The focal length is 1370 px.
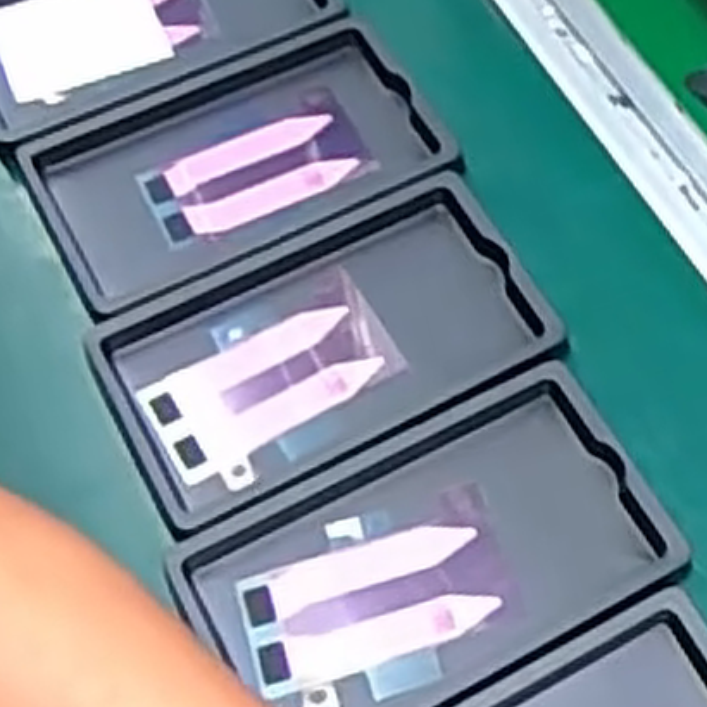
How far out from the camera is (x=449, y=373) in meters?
0.512

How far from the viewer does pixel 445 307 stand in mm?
531

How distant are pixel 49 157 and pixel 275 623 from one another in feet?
0.711

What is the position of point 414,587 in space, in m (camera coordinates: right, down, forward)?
(0.022, 0.080, 0.481)

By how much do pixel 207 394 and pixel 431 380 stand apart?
3.30 inches

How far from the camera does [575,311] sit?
1.799ft

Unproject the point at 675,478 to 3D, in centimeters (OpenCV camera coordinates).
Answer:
(12.0, 4.7, 50.5)

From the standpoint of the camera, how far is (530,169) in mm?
579

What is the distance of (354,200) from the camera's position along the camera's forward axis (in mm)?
559

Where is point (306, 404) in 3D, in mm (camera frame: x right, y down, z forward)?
(-17, 19, 519)

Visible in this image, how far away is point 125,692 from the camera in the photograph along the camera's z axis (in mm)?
385

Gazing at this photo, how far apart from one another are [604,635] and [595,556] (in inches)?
1.21

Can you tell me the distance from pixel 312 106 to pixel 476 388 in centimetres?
15.7

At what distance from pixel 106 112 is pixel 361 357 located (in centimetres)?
15.7

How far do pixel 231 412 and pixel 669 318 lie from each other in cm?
17.7

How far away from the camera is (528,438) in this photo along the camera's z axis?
502 mm

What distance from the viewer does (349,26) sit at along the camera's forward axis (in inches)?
23.31

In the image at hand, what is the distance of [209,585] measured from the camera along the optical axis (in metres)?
0.484
